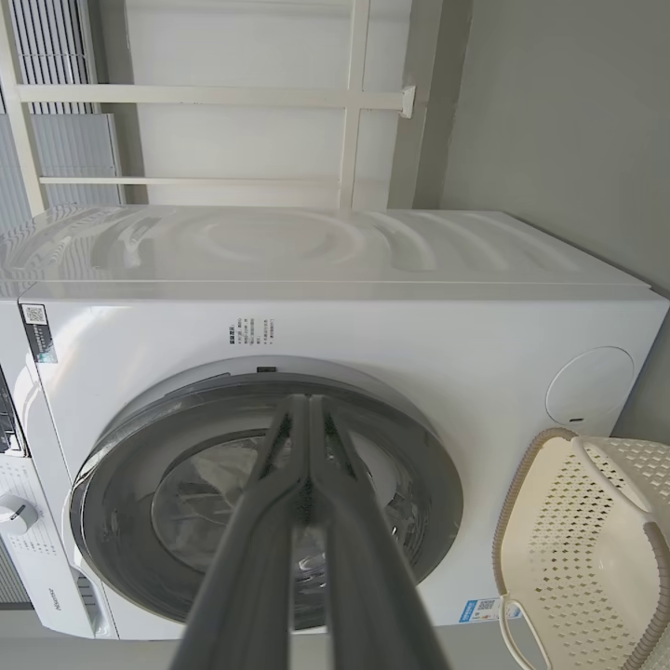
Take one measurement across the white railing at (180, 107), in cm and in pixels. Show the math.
Physical span ≈ 85.9 cm
Opposite edges: (6, 107), (411, 107)
Span in the image = 411 − 6 = 405 px
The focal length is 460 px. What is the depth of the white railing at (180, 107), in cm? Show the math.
Distance = focal length × physical span / span in the image = 460 × 85.9 / 405 = 97.6 cm
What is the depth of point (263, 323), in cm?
44.7
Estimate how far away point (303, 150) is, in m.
1.156
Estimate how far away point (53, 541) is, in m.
0.576
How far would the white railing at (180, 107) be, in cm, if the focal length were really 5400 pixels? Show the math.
Distance = focal length × physical span / span in the image = 5400 × 85.9 / 405 = 1145.3 cm
